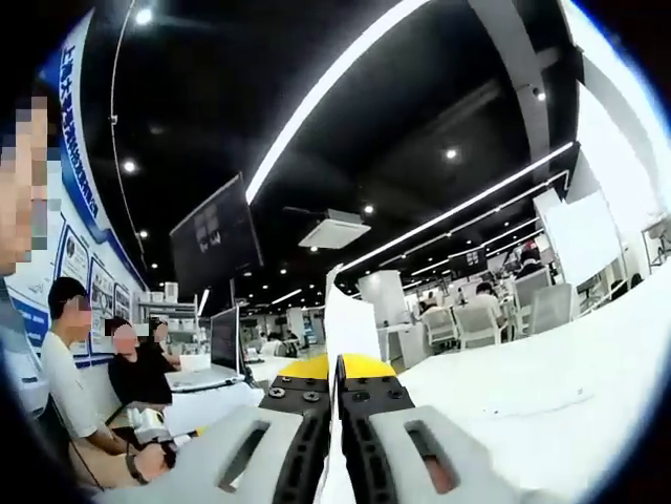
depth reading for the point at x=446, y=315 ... 3.1 m
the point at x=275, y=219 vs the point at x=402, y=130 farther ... the point at x=275, y=219
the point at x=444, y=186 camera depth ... 3.3 m
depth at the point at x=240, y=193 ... 0.7 m
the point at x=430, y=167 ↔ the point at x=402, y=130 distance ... 0.9 m
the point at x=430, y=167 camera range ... 2.8 m
